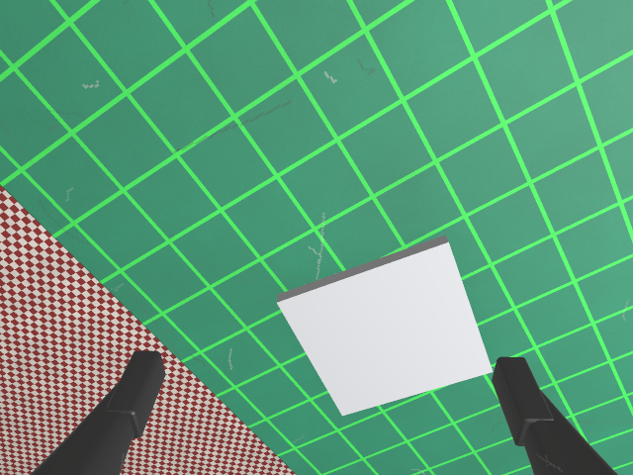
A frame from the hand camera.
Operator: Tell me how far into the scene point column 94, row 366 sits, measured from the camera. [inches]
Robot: Somewhere near 51.1 in.
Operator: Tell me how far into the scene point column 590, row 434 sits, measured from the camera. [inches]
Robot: Somewhere near 9.0 in.
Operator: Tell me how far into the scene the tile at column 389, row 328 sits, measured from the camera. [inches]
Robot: Somewhere near 7.5 in.
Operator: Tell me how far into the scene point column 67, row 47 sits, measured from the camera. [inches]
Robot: Somewhere near 5.7 in.
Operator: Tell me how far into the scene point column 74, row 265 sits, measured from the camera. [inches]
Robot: Somewhere near 45.0 in.
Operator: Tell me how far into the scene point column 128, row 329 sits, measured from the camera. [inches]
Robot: Somewhere near 48.6 in.
